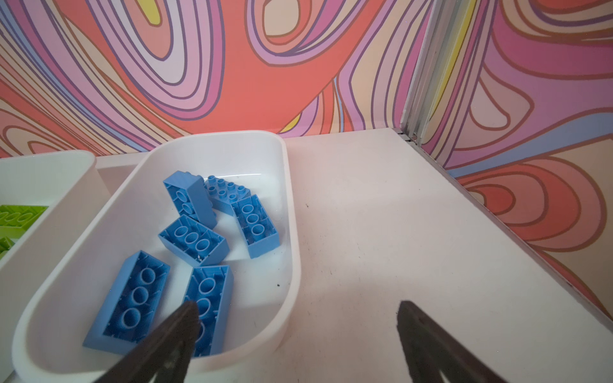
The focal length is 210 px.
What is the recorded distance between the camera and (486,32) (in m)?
0.301

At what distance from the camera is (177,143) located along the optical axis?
27.8 centimetres

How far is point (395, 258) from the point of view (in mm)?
214

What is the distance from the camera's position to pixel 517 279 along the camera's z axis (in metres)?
0.194

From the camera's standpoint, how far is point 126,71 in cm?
35.8

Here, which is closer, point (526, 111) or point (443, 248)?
point (443, 248)

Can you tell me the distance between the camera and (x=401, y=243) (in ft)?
0.746

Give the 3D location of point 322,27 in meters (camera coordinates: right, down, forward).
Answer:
(0.046, -0.250, 0.353)

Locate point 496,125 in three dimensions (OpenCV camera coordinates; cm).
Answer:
(28.1, -8.4, 29.9)

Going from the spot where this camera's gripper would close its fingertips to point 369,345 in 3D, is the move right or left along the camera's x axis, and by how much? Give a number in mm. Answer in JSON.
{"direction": "right", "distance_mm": 57}

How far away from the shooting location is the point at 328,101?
0.421m

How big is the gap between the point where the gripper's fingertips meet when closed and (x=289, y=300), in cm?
2.9

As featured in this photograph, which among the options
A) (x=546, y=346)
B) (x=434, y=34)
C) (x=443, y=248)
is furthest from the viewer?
(x=434, y=34)

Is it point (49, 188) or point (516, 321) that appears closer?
point (516, 321)

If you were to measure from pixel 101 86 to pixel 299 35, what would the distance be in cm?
34.4

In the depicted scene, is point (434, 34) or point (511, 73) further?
point (434, 34)

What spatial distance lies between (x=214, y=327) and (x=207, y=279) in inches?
1.38

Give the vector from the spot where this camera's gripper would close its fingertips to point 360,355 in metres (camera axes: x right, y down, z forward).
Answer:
(0.049, 0.063, 0.063)

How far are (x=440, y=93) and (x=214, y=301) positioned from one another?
47.0cm

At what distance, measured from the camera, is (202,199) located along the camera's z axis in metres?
0.223

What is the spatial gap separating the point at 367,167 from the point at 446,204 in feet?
0.366

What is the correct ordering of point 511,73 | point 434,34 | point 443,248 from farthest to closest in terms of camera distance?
point 434,34, point 511,73, point 443,248

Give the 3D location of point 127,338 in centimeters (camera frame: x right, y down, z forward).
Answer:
(-11.7, 9.8, 15.1)

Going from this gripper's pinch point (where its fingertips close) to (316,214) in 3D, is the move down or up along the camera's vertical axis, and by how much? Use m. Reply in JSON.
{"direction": "up", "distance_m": 0.023}

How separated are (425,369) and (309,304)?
4.55 inches

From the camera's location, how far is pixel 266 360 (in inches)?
6.15
